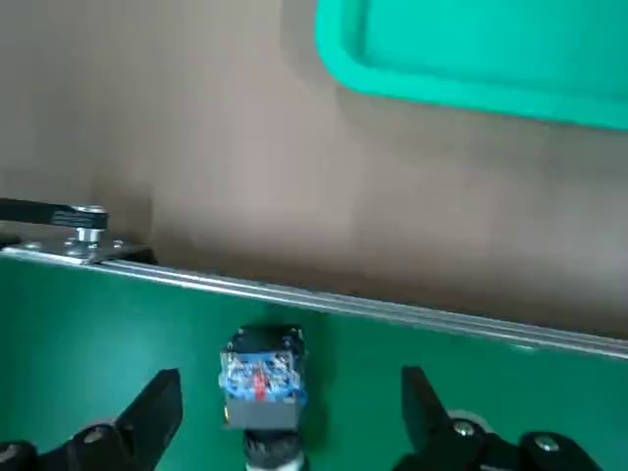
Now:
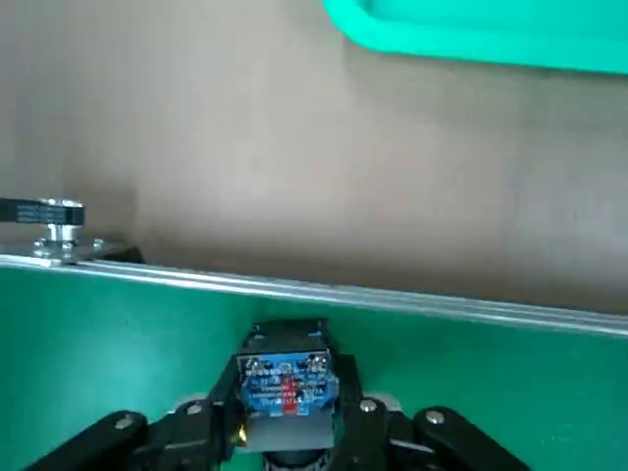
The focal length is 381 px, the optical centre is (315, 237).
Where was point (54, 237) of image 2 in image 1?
[81, 238]
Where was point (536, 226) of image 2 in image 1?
[504, 248]
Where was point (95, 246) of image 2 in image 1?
[116, 247]
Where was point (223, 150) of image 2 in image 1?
[229, 167]
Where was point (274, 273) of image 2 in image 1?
[269, 278]
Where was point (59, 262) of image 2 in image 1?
[86, 261]
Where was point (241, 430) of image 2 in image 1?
[225, 411]
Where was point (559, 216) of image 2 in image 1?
[526, 241]
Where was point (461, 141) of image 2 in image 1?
[440, 170]
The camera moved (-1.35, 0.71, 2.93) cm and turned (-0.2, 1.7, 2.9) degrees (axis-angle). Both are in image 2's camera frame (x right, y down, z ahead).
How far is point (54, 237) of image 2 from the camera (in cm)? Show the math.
In image 1: (81, 238)
Lens distortion: small
With the camera's turn undone = (81, 238) rotated by (0.2, -1.7, -2.9) degrees = (65, 249)
Shift in y = 249 − 237 = 12 px
Pixels from centre = 249 − 237 = 12 px
Depth = (focal length × move down − pixels from centre × move ahead) / shift = (381 × 0.71 − 12 × 2.93) / 12 = (270.51 − 35.16) / 12 = 235.35 / 12 = 19.6 cm
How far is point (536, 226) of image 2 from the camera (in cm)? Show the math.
In image 1: (504, 248)
Lens distortion: small
With the camera's turn undone = (504, 248) rotated by (0.2, -1.7, -2.9) degrees = (490, 237)
Shift in x = 490 − 536 = -46 px
Pixels from centre = 490 − 315 = 175 px
Depth = (focal length × move right − pixels from centre × move ahead) / shift = (381 × (-1.35) − 175 × 2.93) / (-46) = (-514.35 − 512.75) / (-46) = -1027.1 / (-46) = 22.3 cm
